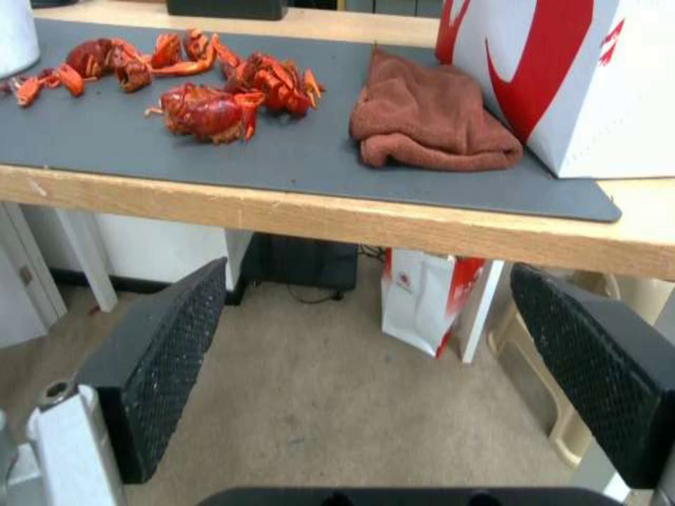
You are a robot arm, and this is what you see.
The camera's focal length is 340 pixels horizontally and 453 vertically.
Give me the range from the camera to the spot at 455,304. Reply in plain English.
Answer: Somewhere near 111.0 cm.
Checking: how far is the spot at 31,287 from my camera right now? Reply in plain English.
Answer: It's 109.4 cm away.
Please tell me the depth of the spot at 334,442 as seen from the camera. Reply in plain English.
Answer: Roughly 98.4 cm from the viewpoint.
